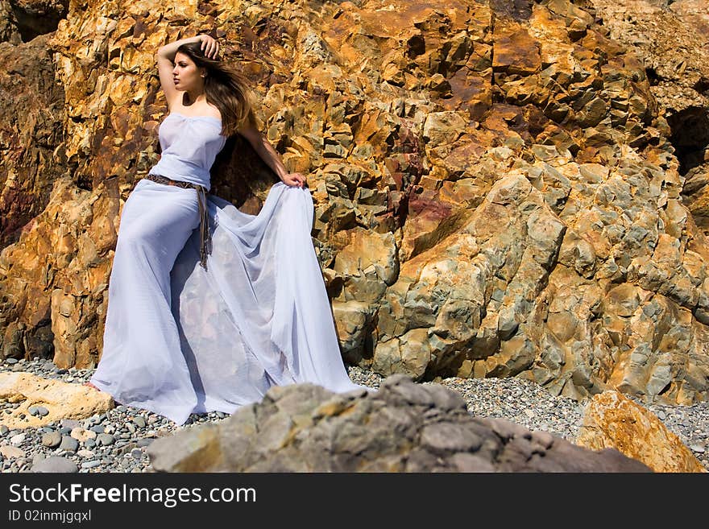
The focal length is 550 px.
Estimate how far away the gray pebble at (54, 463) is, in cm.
323.2
